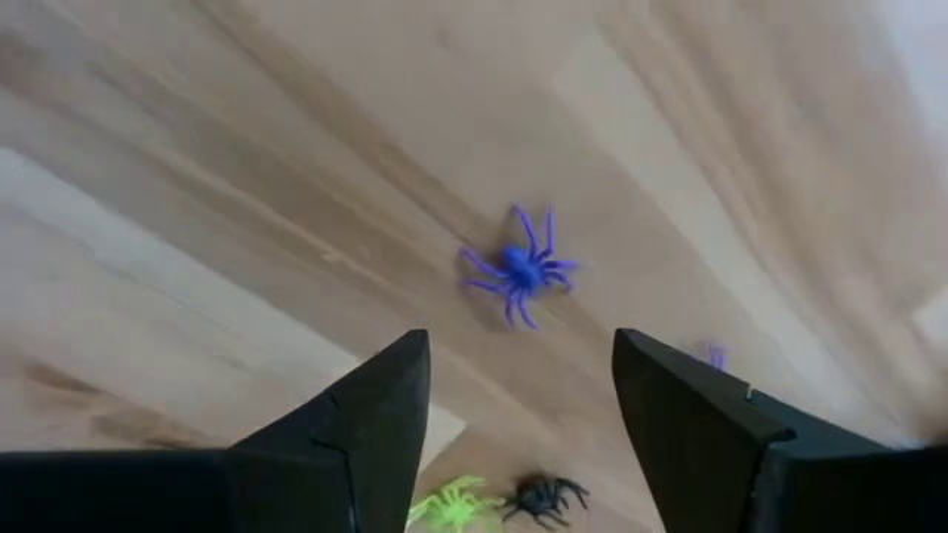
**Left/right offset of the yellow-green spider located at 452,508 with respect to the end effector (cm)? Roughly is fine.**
left: 2 cm

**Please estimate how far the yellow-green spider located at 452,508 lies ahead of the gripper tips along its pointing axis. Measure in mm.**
31 mm

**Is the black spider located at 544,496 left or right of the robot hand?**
right

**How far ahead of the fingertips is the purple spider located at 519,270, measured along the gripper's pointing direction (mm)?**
30 mm

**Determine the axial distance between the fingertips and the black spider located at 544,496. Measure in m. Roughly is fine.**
0.04 m

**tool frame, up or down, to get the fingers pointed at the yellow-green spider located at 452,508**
down

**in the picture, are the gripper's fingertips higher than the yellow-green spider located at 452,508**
yes

